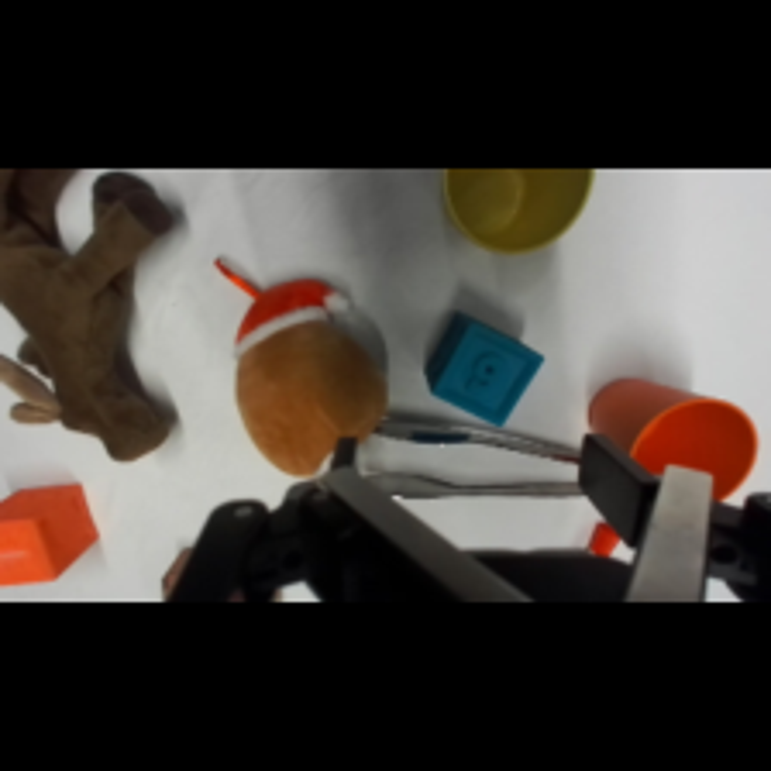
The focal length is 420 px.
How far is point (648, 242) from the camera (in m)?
0.297
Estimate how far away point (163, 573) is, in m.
0.375
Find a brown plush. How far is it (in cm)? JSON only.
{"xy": [87, 311], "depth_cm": 26.7}
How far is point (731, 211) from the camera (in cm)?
29.1
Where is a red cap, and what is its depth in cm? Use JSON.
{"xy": [287, 301], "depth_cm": 27.6}
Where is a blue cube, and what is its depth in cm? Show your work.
Position in the image: (483, 366)
Edges: (459, 408), (499, 332)
Apparent span = √((499 − 459)² + (408 − 332)²) = 86 px
Physical span ≈ 5.7 cm
Distance = focal length × physical span / apparent span = 420 × 5.7 / 86 = 27.8 cm
